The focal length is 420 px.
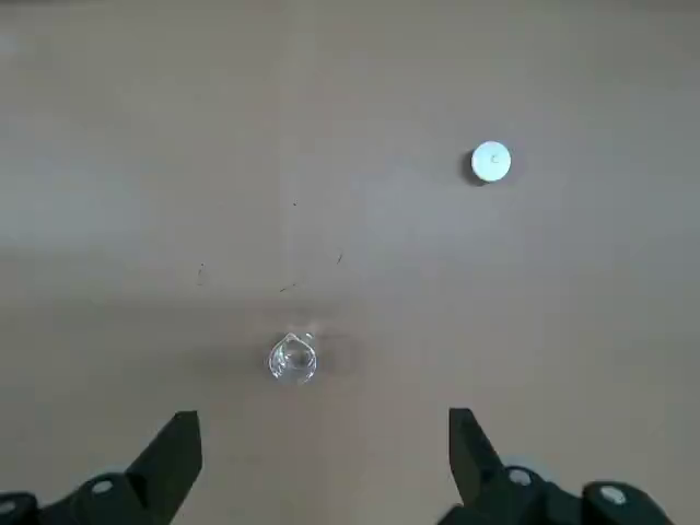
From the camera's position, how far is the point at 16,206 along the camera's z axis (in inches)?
23.59

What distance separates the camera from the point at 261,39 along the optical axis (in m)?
0.591

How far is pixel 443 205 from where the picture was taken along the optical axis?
1.958 feet

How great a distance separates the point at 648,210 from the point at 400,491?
0.535 metres

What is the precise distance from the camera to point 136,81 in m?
0.593

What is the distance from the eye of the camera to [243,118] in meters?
0.594

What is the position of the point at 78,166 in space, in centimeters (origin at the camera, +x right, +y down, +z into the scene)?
(-38.8, -13.9, 59.7)

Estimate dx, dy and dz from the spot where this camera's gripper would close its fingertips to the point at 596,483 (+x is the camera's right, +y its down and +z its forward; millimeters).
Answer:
(70, 1, -50)

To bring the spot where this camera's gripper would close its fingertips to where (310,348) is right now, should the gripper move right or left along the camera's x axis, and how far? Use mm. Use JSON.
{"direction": "left", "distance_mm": 50}

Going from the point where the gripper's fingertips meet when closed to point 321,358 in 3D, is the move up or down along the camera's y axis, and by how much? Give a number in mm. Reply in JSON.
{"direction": "down", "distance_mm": 79}

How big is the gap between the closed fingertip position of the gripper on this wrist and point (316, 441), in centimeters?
49.7

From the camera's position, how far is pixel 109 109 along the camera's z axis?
59.5cm

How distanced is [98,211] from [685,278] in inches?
33.04

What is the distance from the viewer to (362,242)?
1.966 feet

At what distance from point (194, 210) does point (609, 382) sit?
642 mm

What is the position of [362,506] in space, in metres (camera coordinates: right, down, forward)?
(0.016, 0.352, 0.611)

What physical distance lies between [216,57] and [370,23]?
22.2 cm

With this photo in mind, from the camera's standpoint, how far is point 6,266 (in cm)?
60.2

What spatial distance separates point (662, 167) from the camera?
59.2 cm

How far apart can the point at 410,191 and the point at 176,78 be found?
1.204 feet

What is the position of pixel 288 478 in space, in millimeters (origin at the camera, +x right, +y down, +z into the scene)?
(-92, 311, 611)

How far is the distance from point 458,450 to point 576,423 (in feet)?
1.932
